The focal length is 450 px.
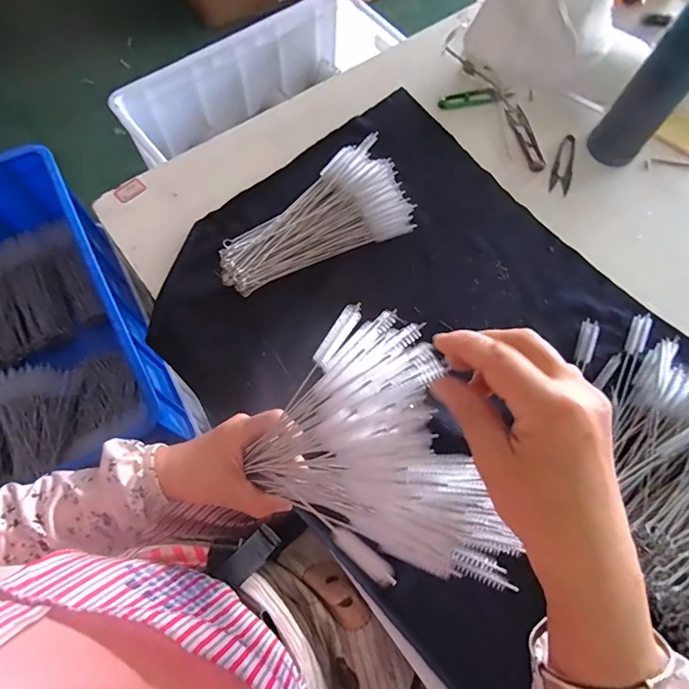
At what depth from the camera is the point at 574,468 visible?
0.621 feet

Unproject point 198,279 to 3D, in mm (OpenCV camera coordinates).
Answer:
(-172, -77, 525)

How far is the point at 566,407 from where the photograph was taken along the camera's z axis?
193 millimetres

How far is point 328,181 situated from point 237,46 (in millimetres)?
651

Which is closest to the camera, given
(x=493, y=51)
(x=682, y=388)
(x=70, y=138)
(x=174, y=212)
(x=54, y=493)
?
(x=54, y=493)

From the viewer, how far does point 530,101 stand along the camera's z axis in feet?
2.16

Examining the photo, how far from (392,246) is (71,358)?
69.1cm

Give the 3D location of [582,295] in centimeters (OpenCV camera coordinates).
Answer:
(28.7, -5.9, 54.0)

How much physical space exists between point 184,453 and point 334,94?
0.53m

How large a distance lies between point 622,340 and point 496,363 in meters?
0.40

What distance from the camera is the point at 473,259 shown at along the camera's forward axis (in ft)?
1.82

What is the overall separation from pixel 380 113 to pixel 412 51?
108 mm

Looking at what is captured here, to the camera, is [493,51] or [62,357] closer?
[493,51]

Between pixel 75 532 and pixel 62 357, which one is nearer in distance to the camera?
pixel 75 532

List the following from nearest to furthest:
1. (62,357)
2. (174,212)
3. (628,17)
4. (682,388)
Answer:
(682,388) < (174,212) < (628,17) < (62,357)

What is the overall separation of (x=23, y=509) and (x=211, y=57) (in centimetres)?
94.3

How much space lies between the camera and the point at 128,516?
0.36 metres

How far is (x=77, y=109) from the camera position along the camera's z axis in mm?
1578

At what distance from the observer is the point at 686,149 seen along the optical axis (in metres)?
0.64

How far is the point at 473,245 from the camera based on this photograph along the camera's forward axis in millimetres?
564

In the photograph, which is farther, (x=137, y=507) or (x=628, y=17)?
(x=628, y=17)

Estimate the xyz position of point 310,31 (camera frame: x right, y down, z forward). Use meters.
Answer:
(-0.080, -0.727, 1.043)

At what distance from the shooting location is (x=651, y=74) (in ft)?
1.73
